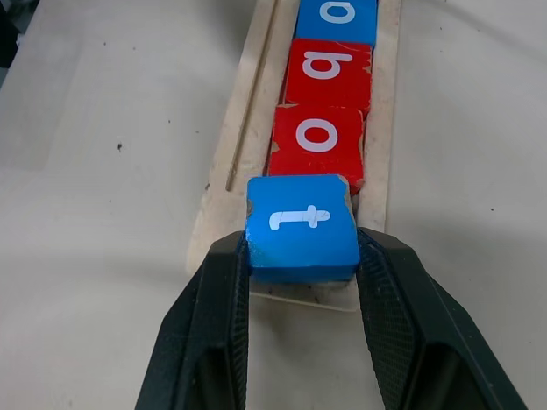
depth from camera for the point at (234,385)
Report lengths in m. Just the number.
0.064
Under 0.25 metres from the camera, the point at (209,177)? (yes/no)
yes
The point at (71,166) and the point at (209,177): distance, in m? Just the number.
0.056
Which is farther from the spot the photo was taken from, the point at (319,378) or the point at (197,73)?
point at (197,73)
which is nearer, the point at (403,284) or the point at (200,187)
point at (403,284)
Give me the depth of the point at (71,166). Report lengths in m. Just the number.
0.133
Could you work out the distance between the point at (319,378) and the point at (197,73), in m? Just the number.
0.125
